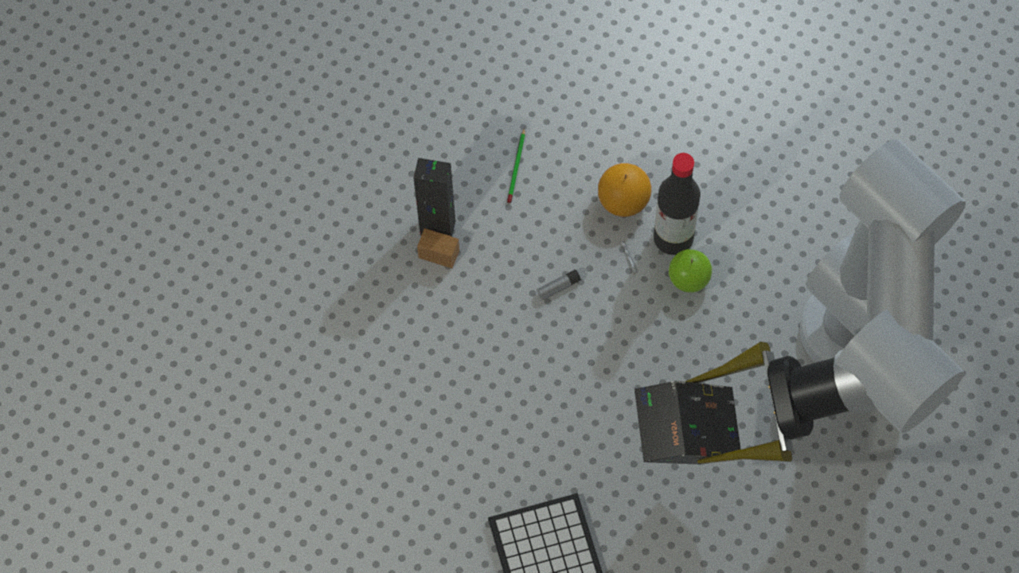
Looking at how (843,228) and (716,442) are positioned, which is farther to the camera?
(843,228)

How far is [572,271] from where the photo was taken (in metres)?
2.999

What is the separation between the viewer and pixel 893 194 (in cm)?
257.9

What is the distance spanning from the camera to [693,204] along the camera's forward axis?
114.22 inches

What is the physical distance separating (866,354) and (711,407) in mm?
264

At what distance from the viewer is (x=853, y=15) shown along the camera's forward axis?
10.497ft

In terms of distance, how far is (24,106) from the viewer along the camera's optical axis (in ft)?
10.332

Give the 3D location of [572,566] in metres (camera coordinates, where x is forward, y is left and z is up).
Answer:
(2.809, -0.086, -0.382)

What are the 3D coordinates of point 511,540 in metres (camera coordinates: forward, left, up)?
(2.825, -0.003, -0.350)

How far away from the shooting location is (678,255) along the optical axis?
2971 mm

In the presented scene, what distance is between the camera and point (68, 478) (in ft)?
9.482

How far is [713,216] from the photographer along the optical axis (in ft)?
10.016

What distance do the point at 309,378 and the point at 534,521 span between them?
39.2 cm

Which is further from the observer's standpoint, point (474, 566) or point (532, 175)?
point (532, 175)

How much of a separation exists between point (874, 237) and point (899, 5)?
73.3 cm

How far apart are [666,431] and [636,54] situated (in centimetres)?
75.9

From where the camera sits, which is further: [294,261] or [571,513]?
[294,261]
